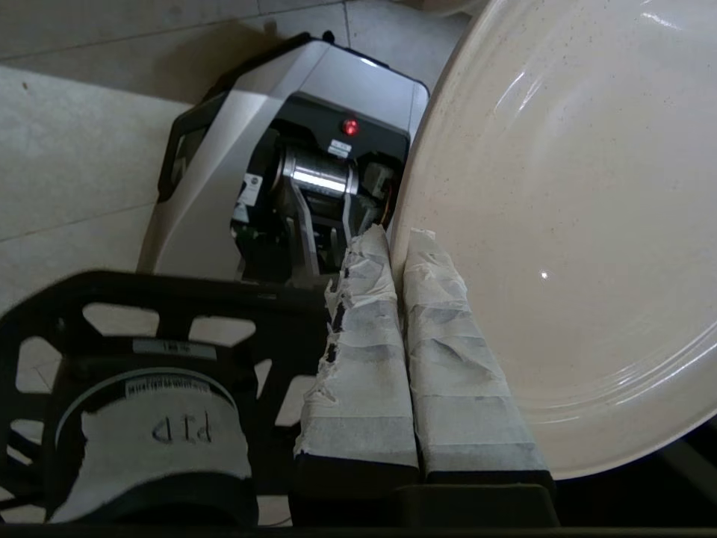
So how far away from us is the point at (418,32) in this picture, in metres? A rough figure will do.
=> about 1.13 metres
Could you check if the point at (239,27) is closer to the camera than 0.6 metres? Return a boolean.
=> false
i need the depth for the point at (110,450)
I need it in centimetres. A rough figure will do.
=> about 19 centimetres
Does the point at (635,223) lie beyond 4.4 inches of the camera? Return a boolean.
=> true
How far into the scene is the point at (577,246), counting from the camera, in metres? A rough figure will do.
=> about 0.15 metres
